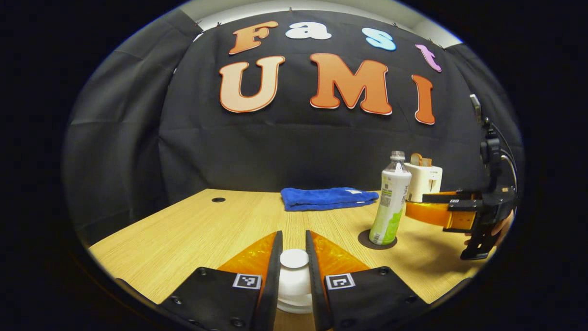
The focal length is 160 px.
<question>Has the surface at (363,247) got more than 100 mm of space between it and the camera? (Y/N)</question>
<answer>Y</answer>
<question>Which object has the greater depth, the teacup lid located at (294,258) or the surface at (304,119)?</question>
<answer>The surface at (304,119) lies farther out.</answer>
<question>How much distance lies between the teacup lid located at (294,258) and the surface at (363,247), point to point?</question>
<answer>254 mm</answer>
